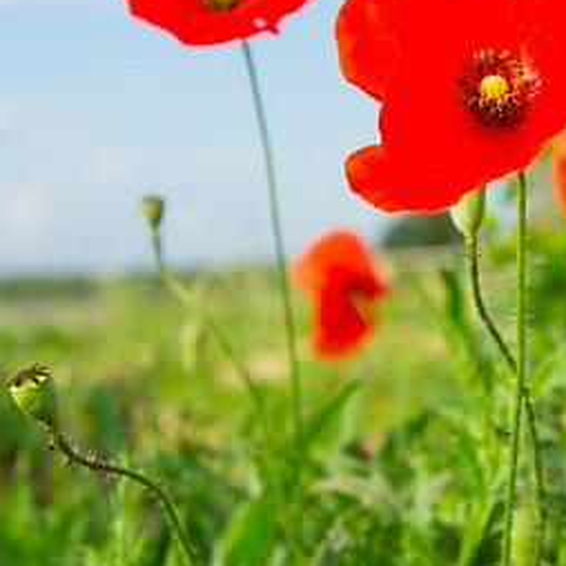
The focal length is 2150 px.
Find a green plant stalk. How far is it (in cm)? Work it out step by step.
Pixel: (279, 252)
Edge pixels: (248, 38), (301, 457)
Size in pixels = sqrt((301 - 248)**2 + (457 - 38)**2) = 422 px
Real size ~ 10.8 cm
Distance = focal length * real size / size in pixels = 2150 * 10.8 / 422 = 55.0 cm
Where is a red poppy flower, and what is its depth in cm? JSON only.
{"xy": [477, 50], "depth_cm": 42.8}
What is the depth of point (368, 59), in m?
0.423
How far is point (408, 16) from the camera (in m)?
0.419
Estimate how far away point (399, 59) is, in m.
0.413
